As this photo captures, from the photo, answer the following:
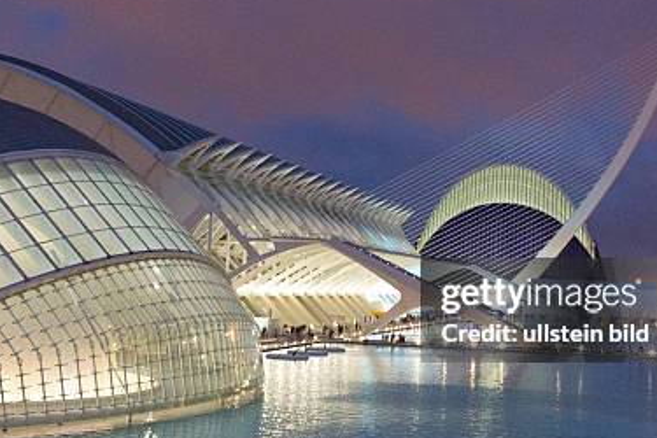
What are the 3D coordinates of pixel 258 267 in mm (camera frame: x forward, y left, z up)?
(57751, 3522, -2419)

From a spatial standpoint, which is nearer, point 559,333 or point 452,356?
point 452,356

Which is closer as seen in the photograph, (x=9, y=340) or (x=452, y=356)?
(x=9, y=340)

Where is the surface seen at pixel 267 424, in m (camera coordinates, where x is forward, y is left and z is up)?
(23.50, 1.25, -4.19)

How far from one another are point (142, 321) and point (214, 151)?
3146 cm

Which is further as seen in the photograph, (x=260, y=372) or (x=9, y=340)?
(x=260, y=372)

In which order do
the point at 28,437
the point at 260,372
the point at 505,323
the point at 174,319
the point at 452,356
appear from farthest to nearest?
1. the point at 505,323
2. the point at 452,356
3. the point at 260,372
4. the point at 174,319
5. the point at 28,437

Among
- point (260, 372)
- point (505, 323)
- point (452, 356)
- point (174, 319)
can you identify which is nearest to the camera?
point (174, 319)

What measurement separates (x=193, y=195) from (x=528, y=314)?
2727cm

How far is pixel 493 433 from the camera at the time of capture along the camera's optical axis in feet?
75.7

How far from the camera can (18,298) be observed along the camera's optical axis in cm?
2227

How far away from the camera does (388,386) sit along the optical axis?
32852 millimetres

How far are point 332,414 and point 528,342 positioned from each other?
106 ft

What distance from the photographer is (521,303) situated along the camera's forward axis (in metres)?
71.9

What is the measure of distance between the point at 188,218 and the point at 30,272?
27910mm

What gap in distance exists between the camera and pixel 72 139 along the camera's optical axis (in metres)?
29.0

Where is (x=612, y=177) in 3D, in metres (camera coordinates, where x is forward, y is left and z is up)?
(62.90, -15.55, 2.26)

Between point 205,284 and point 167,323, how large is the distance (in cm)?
359

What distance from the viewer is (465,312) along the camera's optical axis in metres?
58.5

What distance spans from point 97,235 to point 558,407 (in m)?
11.8

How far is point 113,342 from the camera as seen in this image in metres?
23.4

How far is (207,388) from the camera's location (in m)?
26.2

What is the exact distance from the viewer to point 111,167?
96.1ft
